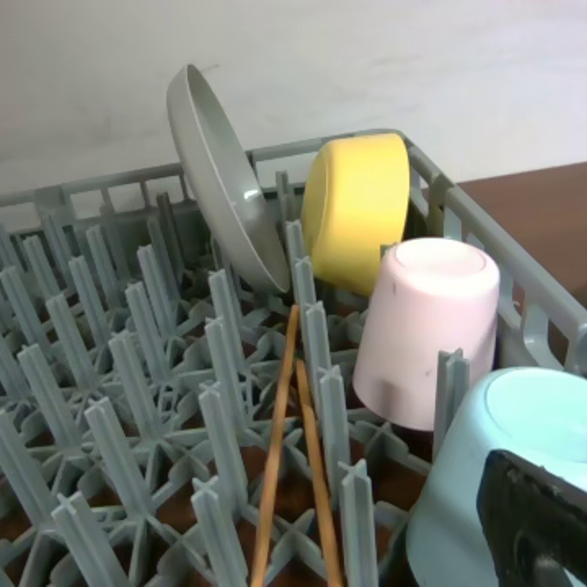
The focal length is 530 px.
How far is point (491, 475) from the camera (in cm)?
9.2
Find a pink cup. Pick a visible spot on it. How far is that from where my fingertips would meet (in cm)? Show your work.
Where the fingertips would meet: at (220, 482), depth ≈ 9.5 cm
Pink cup: at (437, 287), depth ≈ 25.0 cm
Forward = object depth − fingertip depth = 25.0 − 9.5 = 15.5 cm
Right of the fingertips ≈ 10.1 cm
Down from the fingertips ≈ -3.7 cm
Straight-line distance = √(forward² + right² + down²) = √(15.5² + 10.1² + (-3.7)²) = 18.9 cm
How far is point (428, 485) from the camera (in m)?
0.211
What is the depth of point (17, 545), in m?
0.271
